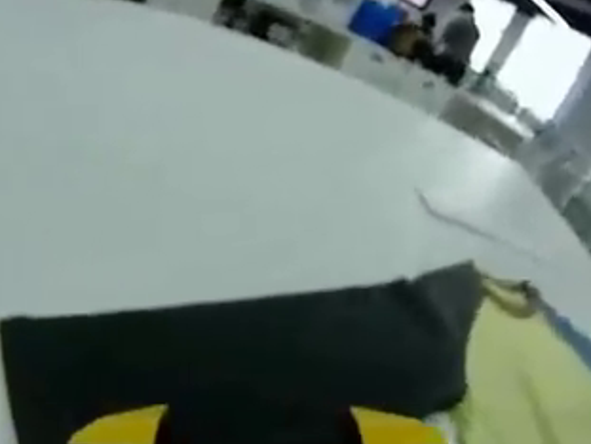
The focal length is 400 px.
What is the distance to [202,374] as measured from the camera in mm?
206

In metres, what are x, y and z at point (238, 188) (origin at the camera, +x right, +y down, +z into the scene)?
(-0.052, -0.031, 0.370)

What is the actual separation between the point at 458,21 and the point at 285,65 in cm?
453.1

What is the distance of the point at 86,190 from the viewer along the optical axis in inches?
10.96

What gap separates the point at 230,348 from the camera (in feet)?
0.752

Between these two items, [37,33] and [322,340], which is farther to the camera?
[37,33]

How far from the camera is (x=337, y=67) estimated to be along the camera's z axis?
231.4cm

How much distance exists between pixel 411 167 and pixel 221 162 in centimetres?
36.8

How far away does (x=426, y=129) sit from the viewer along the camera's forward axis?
0.935 m

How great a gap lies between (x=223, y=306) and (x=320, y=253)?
0.122 meters

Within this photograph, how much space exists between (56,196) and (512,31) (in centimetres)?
684.5

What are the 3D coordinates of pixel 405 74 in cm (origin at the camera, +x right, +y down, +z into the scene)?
(69.0, -90.6, 231.3)

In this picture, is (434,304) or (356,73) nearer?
(434,304)

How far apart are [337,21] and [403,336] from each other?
235.4 centimetres

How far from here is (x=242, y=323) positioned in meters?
0.248

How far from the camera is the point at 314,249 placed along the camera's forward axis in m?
0.349

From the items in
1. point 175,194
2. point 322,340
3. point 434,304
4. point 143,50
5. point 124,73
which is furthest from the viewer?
point 143,50

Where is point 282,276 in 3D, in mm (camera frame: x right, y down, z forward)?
(-10, 41, 303)

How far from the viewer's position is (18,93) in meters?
0.340

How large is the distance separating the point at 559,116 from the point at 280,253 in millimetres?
5074

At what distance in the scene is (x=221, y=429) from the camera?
185mm

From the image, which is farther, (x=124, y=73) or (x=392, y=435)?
(x=124, y=73)

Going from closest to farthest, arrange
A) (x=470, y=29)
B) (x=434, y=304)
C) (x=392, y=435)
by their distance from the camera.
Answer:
(x=392, y=435)
(x=434, y=304)
(x=470, y=29)
